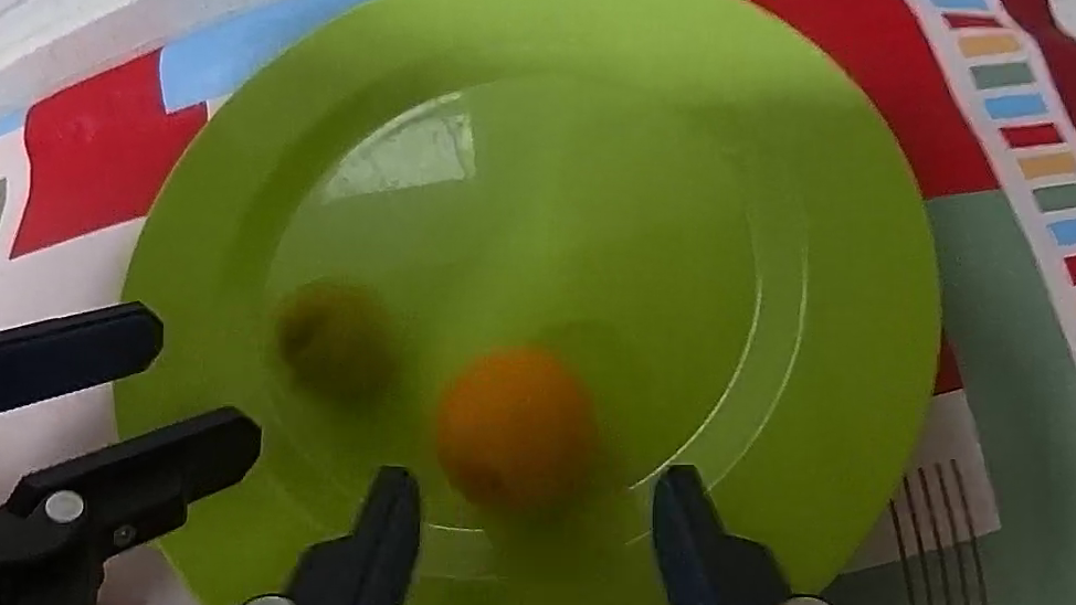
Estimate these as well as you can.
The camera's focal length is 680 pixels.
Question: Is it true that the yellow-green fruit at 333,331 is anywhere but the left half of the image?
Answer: no

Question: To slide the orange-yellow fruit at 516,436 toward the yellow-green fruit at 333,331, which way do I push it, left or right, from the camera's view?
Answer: left

